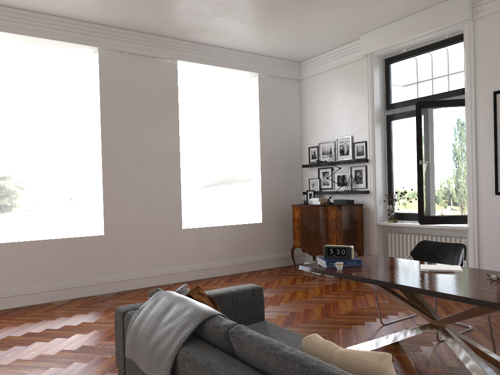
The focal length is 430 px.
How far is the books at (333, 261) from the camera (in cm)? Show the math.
Opposite edges: (316, 259), (361, 260)
True span ≈ 42.2 cm
Span in pixels = √((361 − 316)² + (260 − 259)²) = 45 px
Distance from the camera = focal length × true span / span in pixels = 430 × 42.2 / 45 = 403.2 cm
